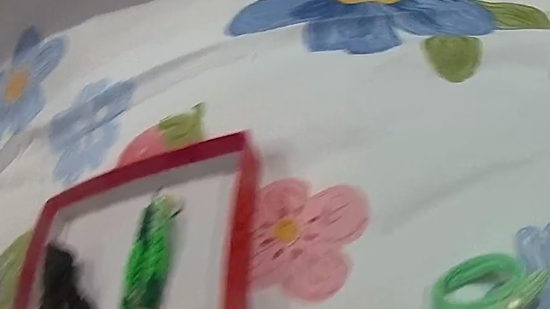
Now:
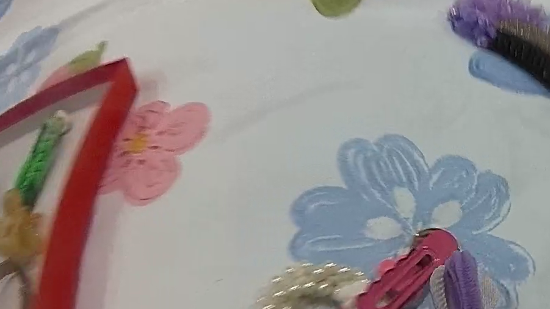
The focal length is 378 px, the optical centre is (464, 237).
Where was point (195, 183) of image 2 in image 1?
[375, 279]
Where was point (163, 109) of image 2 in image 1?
[305, 190]
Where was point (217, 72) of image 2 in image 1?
[357, 148]
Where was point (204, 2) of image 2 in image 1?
[311, 61]
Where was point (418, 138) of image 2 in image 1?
out of view
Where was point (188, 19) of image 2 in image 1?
[298, 81]
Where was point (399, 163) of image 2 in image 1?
out of view
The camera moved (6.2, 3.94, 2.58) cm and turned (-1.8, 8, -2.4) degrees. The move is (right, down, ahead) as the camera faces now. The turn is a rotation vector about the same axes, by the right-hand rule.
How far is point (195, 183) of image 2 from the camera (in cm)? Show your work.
In image 1: (375, 279)
Lens distortion: too large to triangulate
Depth ≈ 14.9 cm
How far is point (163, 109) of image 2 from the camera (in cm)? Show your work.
In image 1: (305, 190)
Lens distortion: too large to triangulate
Depth ≈ 16.2 cm
